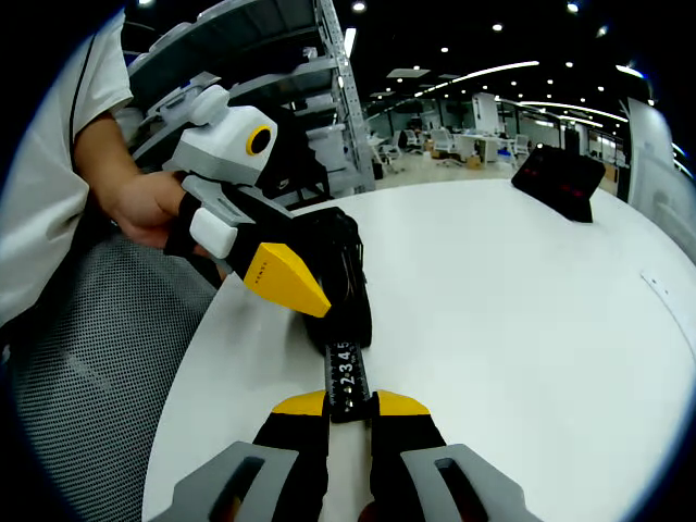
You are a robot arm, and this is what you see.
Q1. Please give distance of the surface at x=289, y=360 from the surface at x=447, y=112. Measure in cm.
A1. around 668.7cm

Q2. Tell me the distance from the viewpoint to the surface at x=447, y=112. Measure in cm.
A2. around 455.4cm

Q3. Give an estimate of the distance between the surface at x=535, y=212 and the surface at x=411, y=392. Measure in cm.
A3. around 37.0cm

